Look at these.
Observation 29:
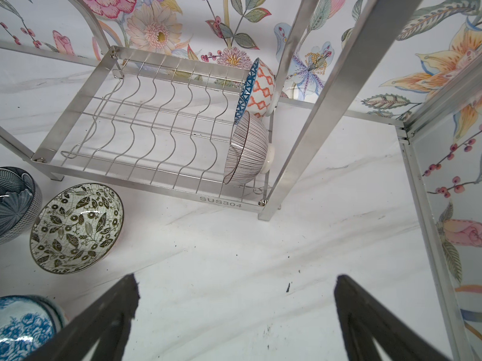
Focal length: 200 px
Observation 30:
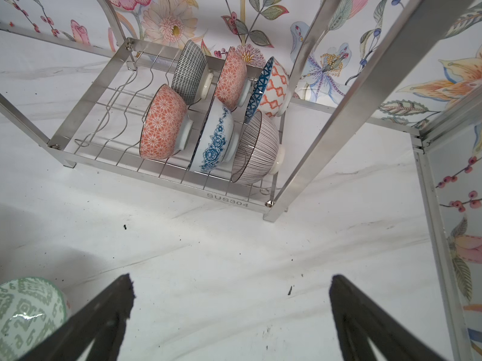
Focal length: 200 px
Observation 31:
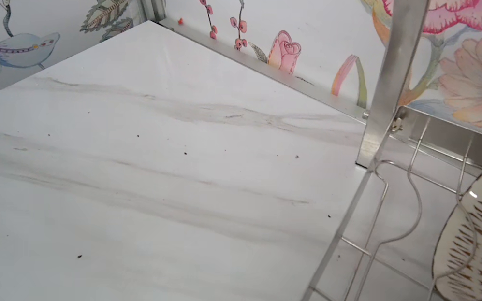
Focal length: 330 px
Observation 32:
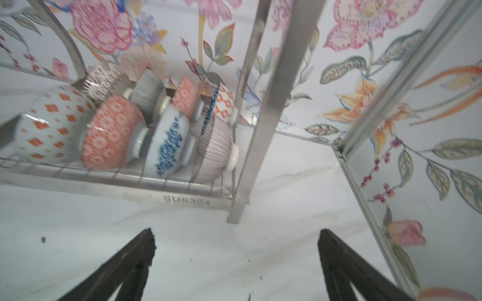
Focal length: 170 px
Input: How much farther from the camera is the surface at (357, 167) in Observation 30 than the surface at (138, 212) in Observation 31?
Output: 5 in.
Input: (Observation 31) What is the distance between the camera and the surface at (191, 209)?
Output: Approximately 12 in.
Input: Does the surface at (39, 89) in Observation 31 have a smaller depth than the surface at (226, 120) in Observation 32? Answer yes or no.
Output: No.
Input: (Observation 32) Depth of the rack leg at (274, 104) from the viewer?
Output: Approximately 6 in.
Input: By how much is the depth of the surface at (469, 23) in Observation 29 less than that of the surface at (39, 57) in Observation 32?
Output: 6 in.
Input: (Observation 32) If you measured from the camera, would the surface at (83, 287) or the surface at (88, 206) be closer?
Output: The surface at (83, 287).
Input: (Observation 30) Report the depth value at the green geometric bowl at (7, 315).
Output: Approximately 10 in.
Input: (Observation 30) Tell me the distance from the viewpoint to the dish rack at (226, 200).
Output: Approximately 12 in.
